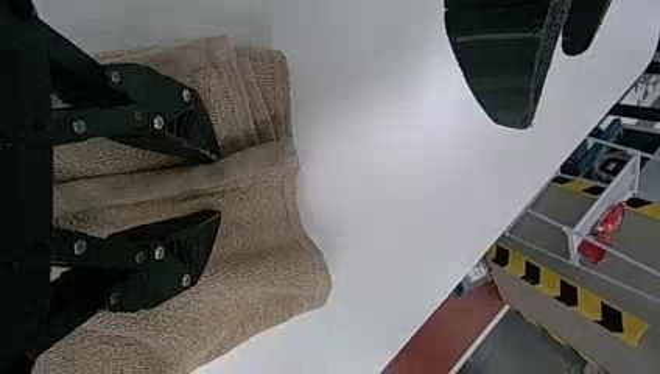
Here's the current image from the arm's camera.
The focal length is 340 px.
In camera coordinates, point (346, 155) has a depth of 0.287 m.
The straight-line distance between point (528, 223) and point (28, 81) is 2.283 m.
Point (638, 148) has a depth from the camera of 1.952 m.
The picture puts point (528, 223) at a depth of 2.001 m.
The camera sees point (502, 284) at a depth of 2.244 m.
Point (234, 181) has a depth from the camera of 0.215 m.
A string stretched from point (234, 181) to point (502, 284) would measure 2.439 m.
